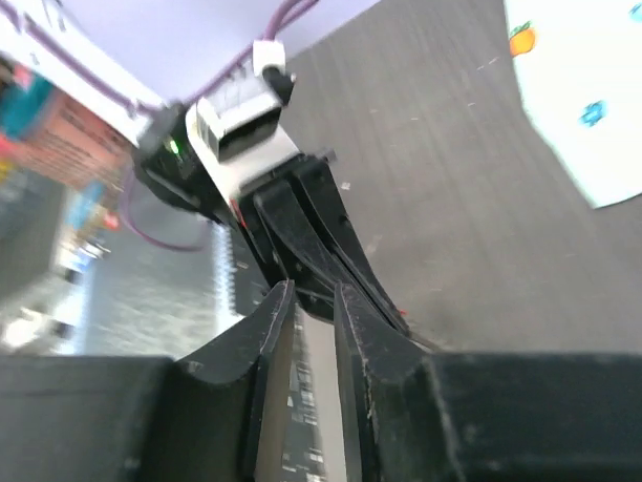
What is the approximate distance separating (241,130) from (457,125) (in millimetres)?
368

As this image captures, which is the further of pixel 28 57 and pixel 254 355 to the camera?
pixel 28 57

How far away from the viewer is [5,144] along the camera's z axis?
82.8cm

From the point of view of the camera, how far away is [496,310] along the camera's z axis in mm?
406

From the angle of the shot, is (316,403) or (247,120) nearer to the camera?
(247,120)

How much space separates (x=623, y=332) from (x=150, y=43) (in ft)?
2.67

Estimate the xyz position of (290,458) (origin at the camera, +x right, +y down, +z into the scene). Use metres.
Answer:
(-0.035, 0.243, 0.457)

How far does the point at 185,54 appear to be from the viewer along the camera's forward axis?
76.9 centimetres

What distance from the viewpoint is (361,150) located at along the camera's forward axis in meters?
0.58

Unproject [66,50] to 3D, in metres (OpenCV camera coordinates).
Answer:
(-0.198, -0.148, 0.317)

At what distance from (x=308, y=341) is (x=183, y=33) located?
1.942 feet

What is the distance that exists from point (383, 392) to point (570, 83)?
513mm

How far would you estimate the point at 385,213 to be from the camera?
51.5cm

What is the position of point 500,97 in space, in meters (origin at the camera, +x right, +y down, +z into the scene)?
(0.217, -0.173, 0.494)

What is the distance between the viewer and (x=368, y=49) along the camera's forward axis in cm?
64.8

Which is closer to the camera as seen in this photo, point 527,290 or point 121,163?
point 527,290

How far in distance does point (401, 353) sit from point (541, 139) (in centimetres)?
45.0

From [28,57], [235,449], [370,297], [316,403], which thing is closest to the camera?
[235,449]

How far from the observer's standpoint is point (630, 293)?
1.165 feet

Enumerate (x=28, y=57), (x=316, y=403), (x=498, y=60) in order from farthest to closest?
(x=498, y=60) → (x=316, y=403) → (x=28, y=57)

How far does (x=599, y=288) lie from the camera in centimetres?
36.9

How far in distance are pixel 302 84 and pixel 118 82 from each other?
413 millimetres

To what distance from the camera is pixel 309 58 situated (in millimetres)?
719
